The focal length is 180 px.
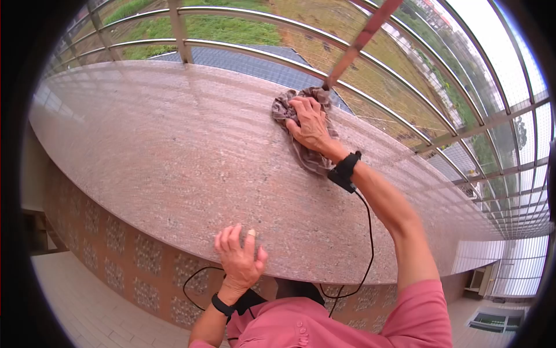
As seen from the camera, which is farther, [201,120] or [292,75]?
[292,75]

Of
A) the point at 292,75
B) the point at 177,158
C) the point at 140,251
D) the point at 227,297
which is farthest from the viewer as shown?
the point at 140,251

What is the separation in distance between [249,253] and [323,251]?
175mm

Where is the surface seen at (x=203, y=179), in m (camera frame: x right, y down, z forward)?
(-0.188, -0.005, 0.350)

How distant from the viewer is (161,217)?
30.8 centimetres

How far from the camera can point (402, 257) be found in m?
0.215

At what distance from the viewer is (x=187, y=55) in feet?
1.141

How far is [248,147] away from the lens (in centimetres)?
38.6

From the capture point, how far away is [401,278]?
18.9 centimetres

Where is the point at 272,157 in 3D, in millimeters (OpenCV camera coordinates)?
(-41, -54, 395)

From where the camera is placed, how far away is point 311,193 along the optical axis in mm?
405

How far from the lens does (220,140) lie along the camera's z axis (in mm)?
370

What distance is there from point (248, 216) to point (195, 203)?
120 millimetres

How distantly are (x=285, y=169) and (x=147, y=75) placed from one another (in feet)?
1.717

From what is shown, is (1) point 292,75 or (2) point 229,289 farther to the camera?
(1) point 292,75

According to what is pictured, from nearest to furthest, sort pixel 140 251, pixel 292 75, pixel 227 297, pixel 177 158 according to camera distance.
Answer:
pixel 227 297
pixel 177 158
pixel 292 75
pixel 140 251

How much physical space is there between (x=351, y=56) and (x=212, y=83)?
347 millimetres

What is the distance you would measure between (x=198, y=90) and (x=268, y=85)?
0.623 ft

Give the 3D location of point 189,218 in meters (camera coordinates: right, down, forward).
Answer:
(-0.216, 0.077, 0.329)

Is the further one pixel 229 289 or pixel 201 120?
pixel 201 120

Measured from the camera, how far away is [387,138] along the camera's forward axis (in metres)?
0.508

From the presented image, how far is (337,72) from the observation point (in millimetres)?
354

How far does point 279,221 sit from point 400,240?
245mm
